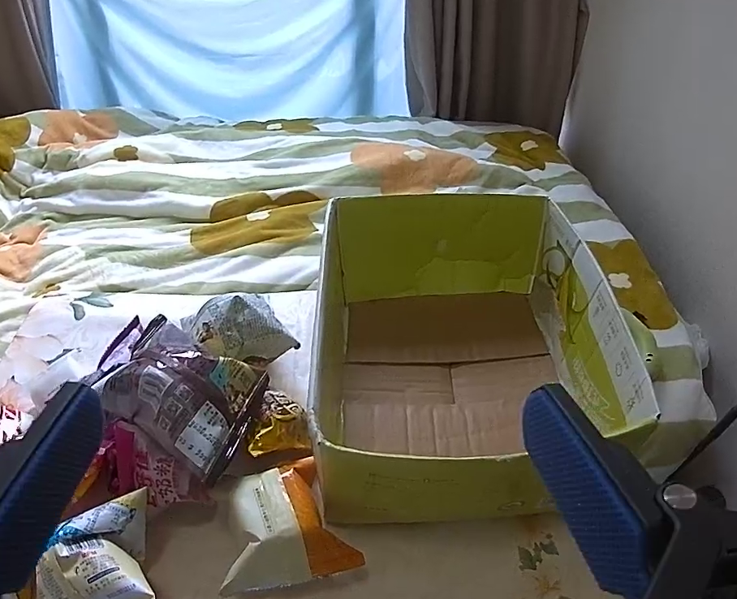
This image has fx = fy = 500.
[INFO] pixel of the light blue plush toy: can't see any light blue plush toy
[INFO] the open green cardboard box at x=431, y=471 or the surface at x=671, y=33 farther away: the surface at x=671, y=33
